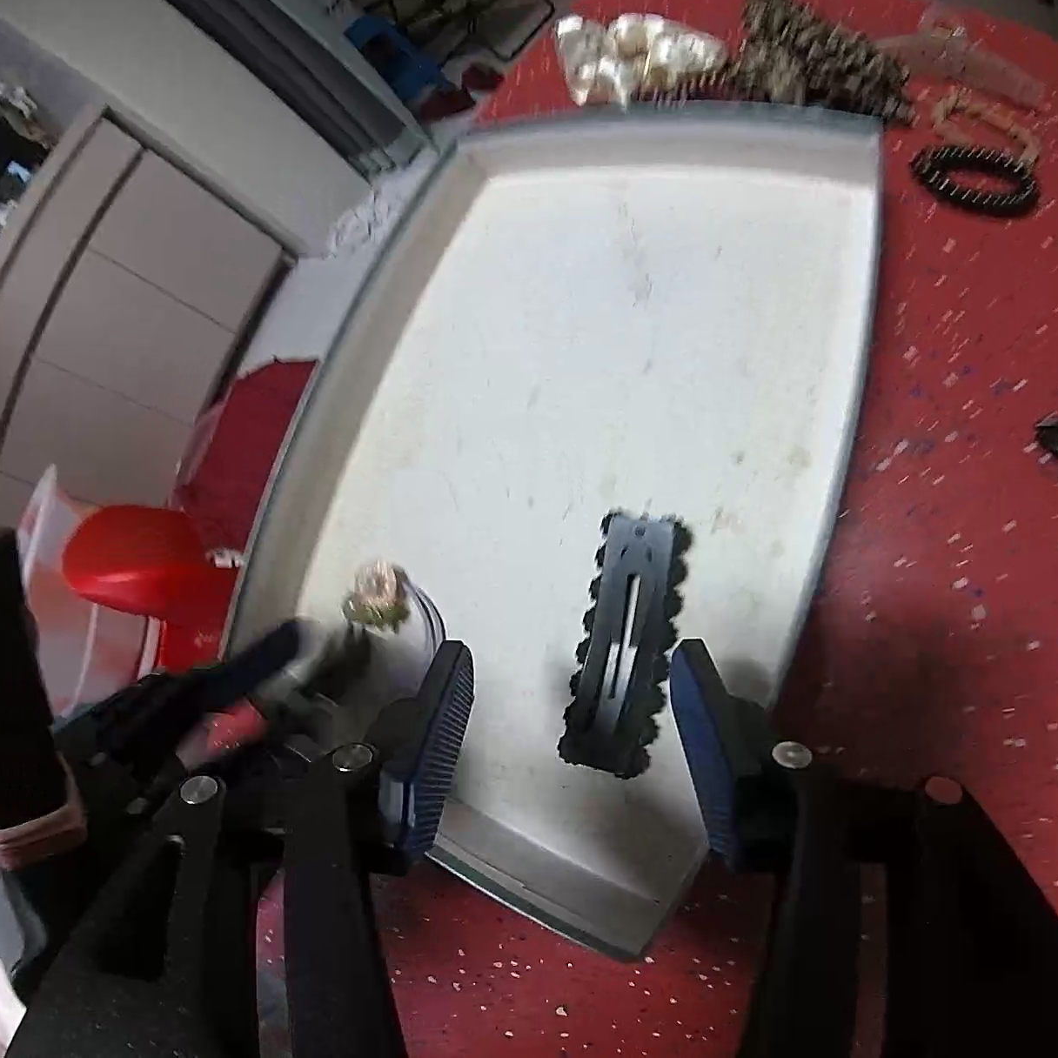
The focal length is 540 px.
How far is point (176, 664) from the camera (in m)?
0.727
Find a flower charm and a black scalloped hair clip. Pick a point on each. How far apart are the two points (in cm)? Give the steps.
Flower charm: pixel (383, 601), depth ≈ 20.2 cm
Black scalloped hair clip: pixel (626, 640), depth ≈ 16.1 cm
Difference in the image plane ≈ 9.1 cm
Depth difference = 20.2 - 16.1 = 4.1 cm
Straight-line distance = √(difference in the image plane² + depth difference²) = √(9.1² + 4.1²) = 10.0 cm
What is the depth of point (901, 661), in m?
0.134
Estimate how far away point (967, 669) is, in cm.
12.5
